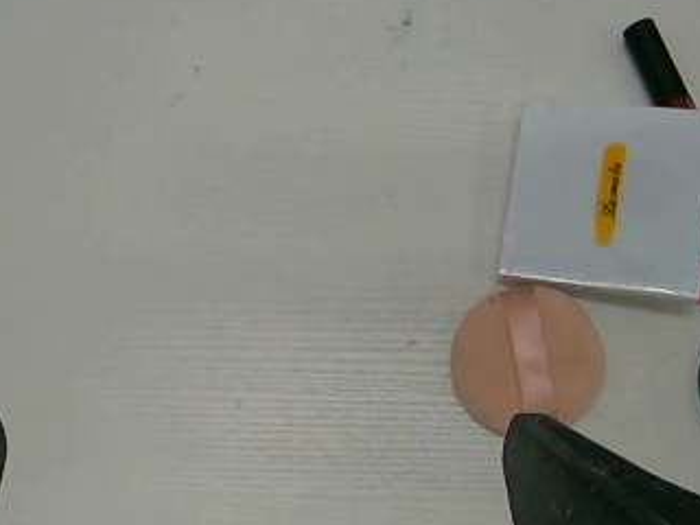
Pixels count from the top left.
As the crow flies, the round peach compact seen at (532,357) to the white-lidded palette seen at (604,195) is seven centimetres.
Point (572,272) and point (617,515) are twenty-four centimetres apart.
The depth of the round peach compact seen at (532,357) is thirty-three centimetres.
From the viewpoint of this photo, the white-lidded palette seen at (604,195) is thirty-four centimetres away.
